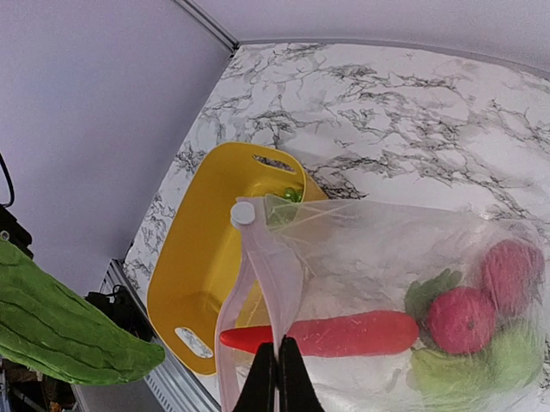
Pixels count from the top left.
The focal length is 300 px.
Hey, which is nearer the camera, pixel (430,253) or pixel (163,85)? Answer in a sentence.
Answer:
Weighing pixel (430,253) against pixel (163,85) for camera distance, the nearer is pixel (430,253).
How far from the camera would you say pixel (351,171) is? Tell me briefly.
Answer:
The camera is separated from pixel (351,171) by 43.1 cm.
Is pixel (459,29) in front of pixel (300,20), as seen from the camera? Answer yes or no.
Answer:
yes
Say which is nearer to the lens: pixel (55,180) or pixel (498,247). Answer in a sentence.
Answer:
When pixel (55,180) and pixel (498,247) are compared by distance to the camera, the closer is pixel (498,247).
